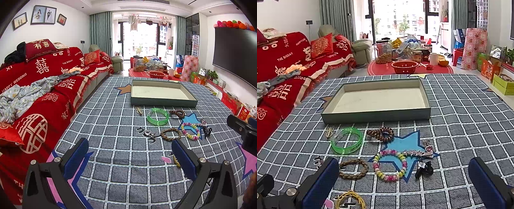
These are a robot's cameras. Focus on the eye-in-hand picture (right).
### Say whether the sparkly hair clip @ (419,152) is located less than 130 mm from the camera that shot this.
Nope.

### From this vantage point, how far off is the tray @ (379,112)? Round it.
38 cm.

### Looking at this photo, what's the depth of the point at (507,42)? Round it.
187 cm.

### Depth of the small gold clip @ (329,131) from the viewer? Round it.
37 cm.

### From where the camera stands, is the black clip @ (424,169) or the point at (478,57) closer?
The black clip @ (424,169).

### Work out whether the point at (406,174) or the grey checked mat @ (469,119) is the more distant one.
The grey checked mat @ (469,119).

